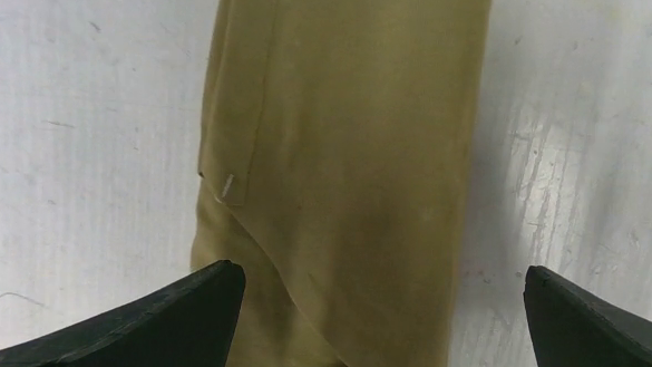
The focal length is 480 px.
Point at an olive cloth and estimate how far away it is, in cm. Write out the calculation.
Position in the image: (342, 92)
Edge pixels: (203, 181), (462, 212)
Size in the image = √((462 − 203)² + (212 − 181)²) = 261 px
True size ≈ 8.5 cm
Distance from the camera = focal length × true size / size in the image = 480 × 8.5 / 261 = 15.6 cm
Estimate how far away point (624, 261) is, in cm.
17.0
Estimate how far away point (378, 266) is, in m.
0.161
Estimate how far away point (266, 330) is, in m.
0.168
